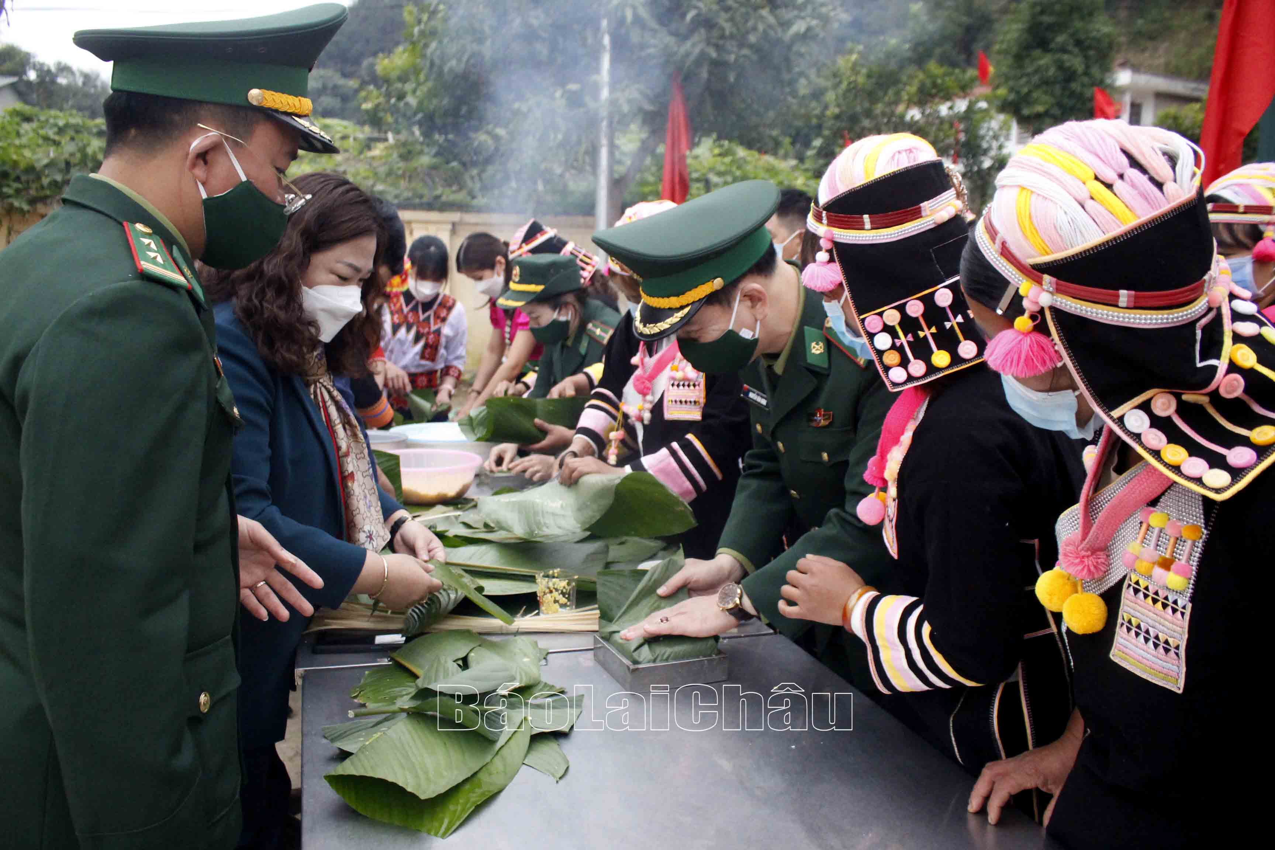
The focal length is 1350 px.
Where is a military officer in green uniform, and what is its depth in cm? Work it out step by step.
Location: (784, 406)
Edge pixels: (715, 191), (842, 673)
Size in pixels = √((842 − 715)² + (673 − 191)²) = 498 px
Physical size ≈ 76.9 cm
Distance = focal length × physical size / size in pixels = 1350 × 76.9 / 498 = 208.5 cm
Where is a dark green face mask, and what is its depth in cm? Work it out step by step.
Location: (241, 223)
Edge pixels: (227, 268), (236, 139)
Size in pixels = √((236 − 227)² + (268 − 139)²) = 129 px
Physical size ≈ 15.0 cm
Distance = focal length × physical size / size in pixels = 1350 × 15.0 / 129 = 157.0 cm
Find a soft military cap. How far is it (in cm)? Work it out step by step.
Location: (691, 251)
Edge pixels: (634, 313), (778, 189)
Size in pixels = √((778 − 634)² + (313 − 189)²) = 190 px
Physical size ≈ 29.1 cm
Distance = focal length × physical size / size in pixels = 1350 × 29.1 / 190 = 206.8 cm
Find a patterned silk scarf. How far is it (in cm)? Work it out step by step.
Location: (351, 468)
Edge pixels: (323, 370), (376, 550)
Size in pixels = √((376 − 323)² + (550 − 370)²) = 188 px
Physical size ≈ 29.2 cm
Distance = focal length × physical size / size in pixels = 1350 × 29.2 / 188 = 209.7 cm
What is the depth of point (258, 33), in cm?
153.1
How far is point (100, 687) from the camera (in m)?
1.35
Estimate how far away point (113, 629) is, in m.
1.34
